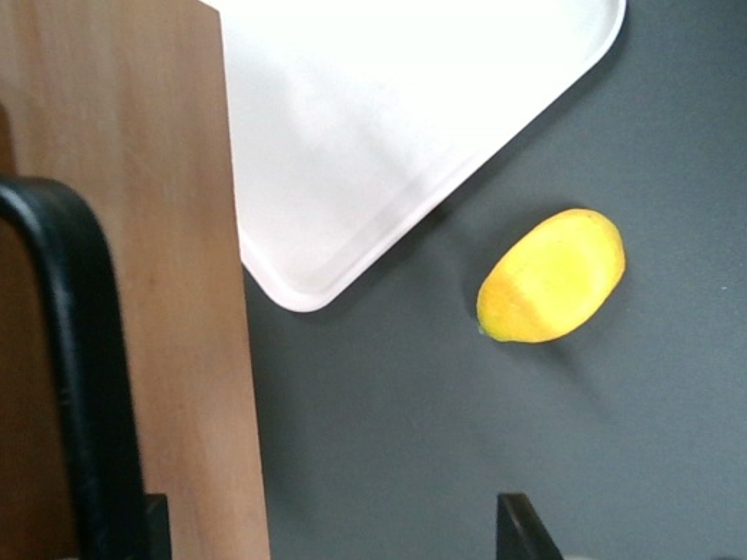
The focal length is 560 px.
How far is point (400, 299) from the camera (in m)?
0.356
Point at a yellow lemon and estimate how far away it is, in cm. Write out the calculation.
Location: (547, 286)
Endpoints: (495, 338), (610, 223)
Apparent span = √((610 − 495)² + (338 − 223)²) = 163 px
True span ≈ 8.3 cm
Distance from the camera = focal length × true span ÷ apparent span = 560 × 8.3 ÷ 163 = 28.5 cm
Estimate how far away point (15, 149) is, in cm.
12.8
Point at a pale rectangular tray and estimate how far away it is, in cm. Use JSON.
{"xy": [379, 80], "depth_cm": 33.4}
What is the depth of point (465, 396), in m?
0.352
